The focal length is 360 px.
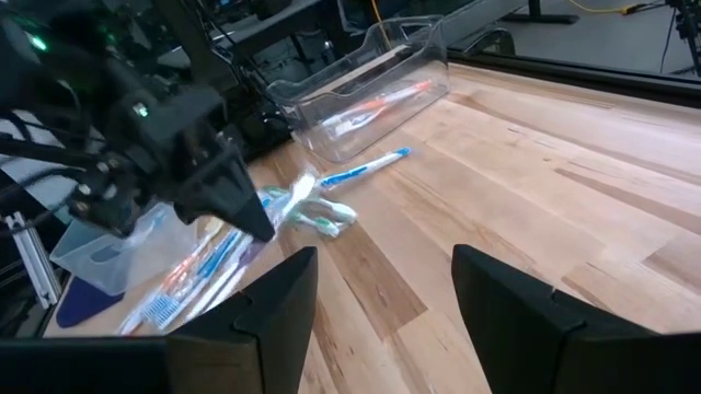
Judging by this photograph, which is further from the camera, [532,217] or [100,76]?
[532,217]

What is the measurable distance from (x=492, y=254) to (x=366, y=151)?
0.261 metres

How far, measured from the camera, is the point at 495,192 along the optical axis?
34.3 centimetres

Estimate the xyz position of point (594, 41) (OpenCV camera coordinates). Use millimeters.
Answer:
(1526, -1008, 2276)

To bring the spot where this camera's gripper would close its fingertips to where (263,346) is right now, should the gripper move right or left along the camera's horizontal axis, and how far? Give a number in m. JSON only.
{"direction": "left", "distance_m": 0.027}

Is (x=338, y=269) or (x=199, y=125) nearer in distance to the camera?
(x=199, y=125)

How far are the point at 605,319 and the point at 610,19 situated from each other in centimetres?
318.0

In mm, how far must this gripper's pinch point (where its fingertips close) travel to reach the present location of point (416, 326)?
176

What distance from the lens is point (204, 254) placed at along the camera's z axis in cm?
44.4

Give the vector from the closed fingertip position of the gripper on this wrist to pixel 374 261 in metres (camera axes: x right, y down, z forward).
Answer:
(0.004, 0.041, 0.223)

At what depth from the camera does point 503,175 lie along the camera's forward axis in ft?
1.173

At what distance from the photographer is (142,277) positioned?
1.461 ft

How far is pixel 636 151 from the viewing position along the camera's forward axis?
31.6 centimetres

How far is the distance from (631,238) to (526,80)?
0.308 m

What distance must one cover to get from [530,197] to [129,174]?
32.7cm

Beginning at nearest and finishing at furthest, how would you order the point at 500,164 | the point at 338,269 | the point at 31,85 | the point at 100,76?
the point at 31,85
the point at 100,76
the point at 338,269
the point at 500,164

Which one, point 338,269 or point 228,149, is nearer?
point 228,149

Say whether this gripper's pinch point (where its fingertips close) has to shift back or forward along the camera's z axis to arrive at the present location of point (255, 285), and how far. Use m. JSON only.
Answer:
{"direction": "back", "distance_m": 0.032}

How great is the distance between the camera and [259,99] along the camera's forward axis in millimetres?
606

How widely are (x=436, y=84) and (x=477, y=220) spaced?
0.286 meters

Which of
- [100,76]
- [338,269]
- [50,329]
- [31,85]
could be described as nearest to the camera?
[31,85]

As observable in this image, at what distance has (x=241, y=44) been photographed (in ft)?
3.146

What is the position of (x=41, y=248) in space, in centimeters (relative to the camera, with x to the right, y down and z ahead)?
(-46.7, 7.7, 51.8)

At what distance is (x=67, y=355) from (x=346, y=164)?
46.4 centimetres

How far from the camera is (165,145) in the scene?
21.6cm

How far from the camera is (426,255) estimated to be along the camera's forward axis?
31.3 cm

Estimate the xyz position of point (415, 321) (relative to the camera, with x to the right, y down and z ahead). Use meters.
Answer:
(0.043, 0.094, 0.267)
